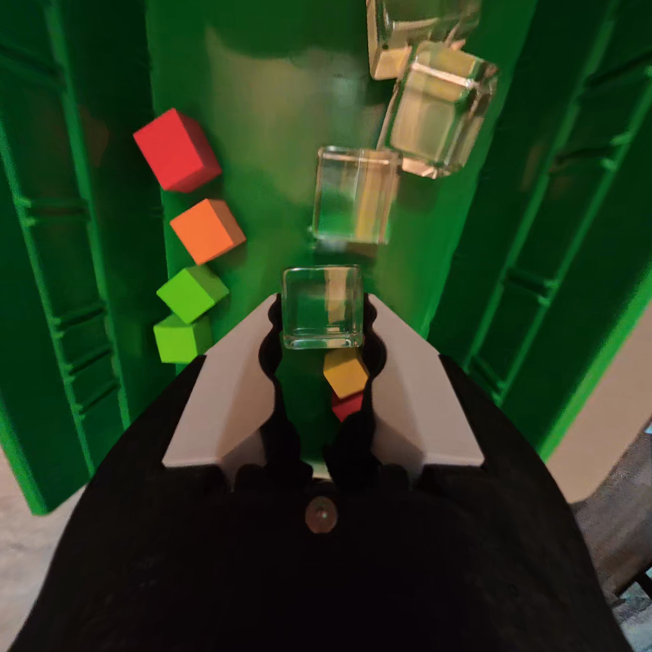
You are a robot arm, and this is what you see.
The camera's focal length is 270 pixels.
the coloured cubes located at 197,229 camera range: 14.6cm
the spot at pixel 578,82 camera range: 10.2cm
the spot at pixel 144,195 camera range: 15.1cm
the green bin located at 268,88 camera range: 14.3cm
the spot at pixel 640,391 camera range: 21.1cm
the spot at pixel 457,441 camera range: 6.6cm
